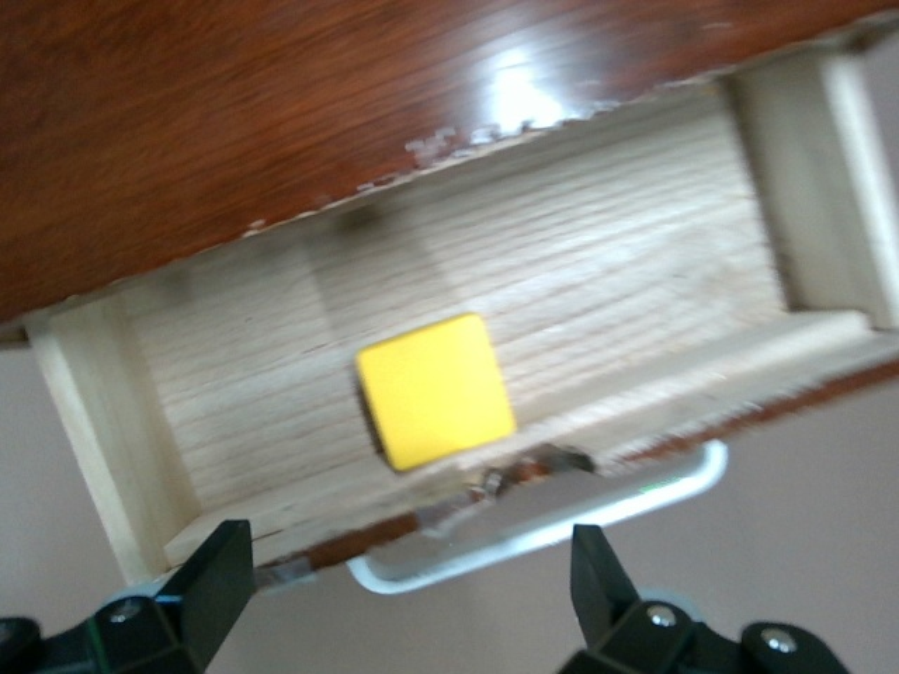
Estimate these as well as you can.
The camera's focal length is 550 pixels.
hand lined up w/ the white handle to within 50 millimetres?
nope
hand lined up w/ the yellow block to within 50 millimetres?
yep
Tool tip moves 30 millimetres along its heading. Still short of the yellow block afterwards?
yep
Camera distance of the white handle? Roughly is fine. Write numbers in words.
two hundred twenty-seven millimetres
